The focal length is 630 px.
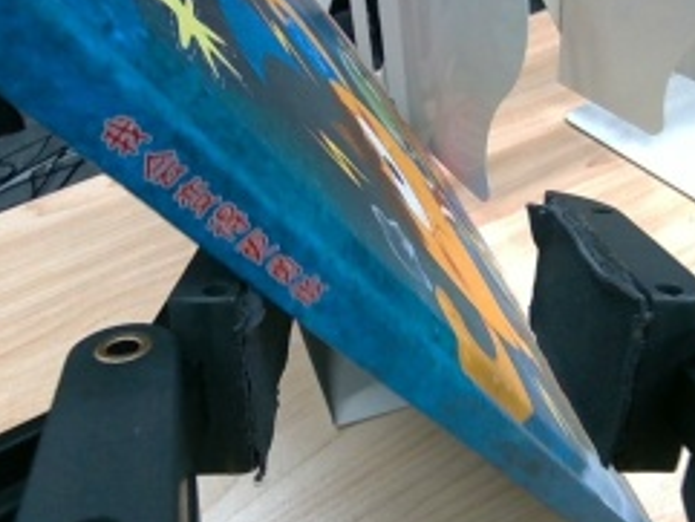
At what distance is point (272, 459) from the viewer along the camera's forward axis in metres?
0.227

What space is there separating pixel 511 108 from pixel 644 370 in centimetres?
33.7

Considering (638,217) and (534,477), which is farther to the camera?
(638,217)

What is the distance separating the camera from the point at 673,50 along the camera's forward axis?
0.904ft

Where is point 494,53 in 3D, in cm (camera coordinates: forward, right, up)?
(23.3, 5.6, 7.8)

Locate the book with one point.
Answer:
(240,99)

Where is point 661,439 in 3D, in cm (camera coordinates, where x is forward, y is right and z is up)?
(8.3, 4.3, -2.4)

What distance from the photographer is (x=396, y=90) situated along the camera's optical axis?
31.5 cm

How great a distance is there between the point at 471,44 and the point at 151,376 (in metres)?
0.215

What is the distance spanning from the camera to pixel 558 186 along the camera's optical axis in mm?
321

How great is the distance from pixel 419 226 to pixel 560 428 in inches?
2.04

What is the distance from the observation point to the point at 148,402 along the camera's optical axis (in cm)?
6.6

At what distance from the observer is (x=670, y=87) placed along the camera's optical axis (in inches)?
14.56

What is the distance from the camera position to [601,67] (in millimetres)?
322

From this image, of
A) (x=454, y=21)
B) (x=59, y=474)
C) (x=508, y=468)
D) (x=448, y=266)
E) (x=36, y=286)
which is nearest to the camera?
(x=59, y=474)

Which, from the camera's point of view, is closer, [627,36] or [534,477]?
[534,477]

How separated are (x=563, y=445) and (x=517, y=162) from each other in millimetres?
244

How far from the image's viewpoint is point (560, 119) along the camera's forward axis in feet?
1.214
